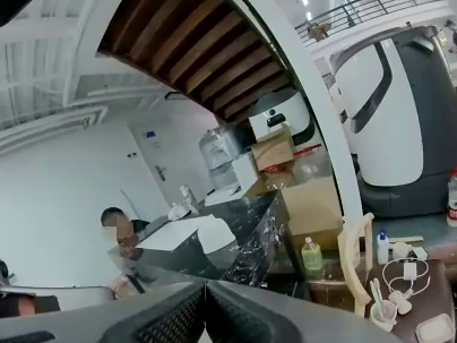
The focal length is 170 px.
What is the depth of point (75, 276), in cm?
189.9
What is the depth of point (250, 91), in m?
2.330
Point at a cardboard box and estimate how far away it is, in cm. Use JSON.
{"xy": [275, 148], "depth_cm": 126.6}
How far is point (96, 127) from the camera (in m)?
2.533
